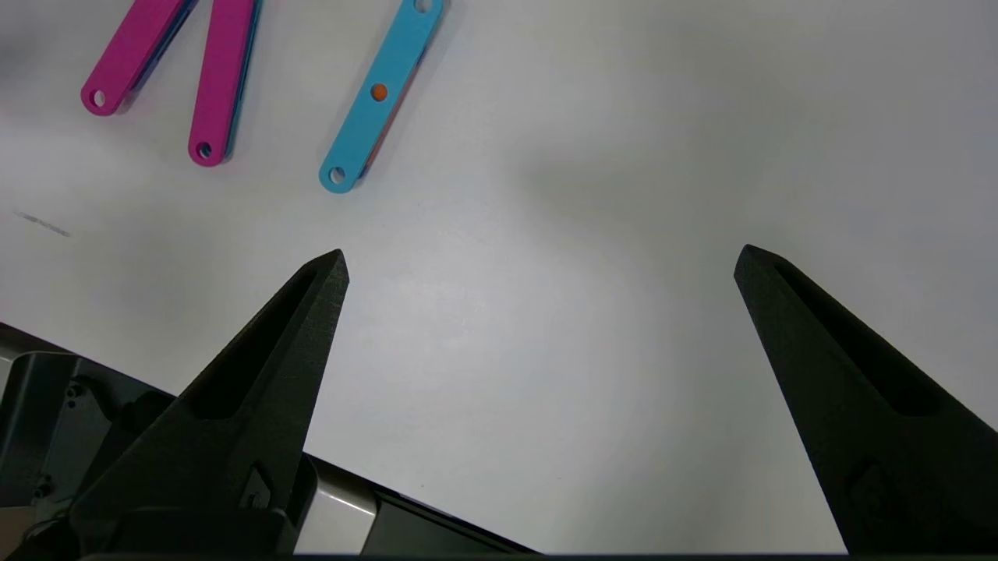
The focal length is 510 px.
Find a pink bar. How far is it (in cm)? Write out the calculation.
Position in the image: (115, 65)
Opposite edges: (111, 40), (146, 61)
Size in the image = √((146 − 111)² + (61 − 40)²) = 41 px
Actual size ≈ 2.2 cm
Depth = focal length × actual size ÷ size in the image = 510 × 2.2 ÷ 41 = 27.4 cm
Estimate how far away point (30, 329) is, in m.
0.325
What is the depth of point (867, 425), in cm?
7.8
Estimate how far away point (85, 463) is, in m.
0.426
